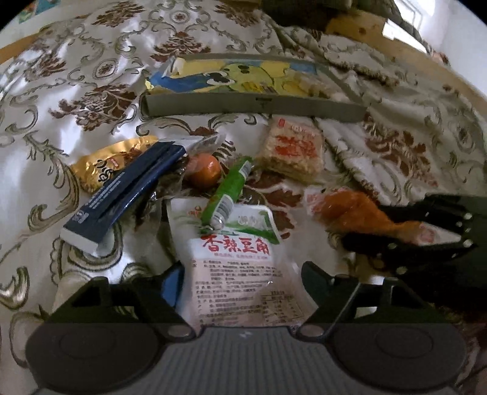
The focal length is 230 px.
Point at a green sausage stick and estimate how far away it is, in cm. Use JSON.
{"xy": [228, 191], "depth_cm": 17.7}
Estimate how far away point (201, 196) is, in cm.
20.5
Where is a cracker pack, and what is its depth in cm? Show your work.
Position in the image: (292, 149)
Edges: (266, 139), (323, 160)
Apparent size = sqrt((323 - 266)^2 + (160 - 139)^2) = 61 px
Actual size ≈ 7.0 cm
Depth = focal length * actual size / apparent size = 230 * 7.0 / 61 = 26.4 cm
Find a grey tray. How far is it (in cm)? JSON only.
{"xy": [255, 106], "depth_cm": 30.1}
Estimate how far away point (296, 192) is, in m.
0.23
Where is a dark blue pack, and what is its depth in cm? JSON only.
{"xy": [121, 197], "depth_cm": 15.6}
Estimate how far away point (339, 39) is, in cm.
49.3
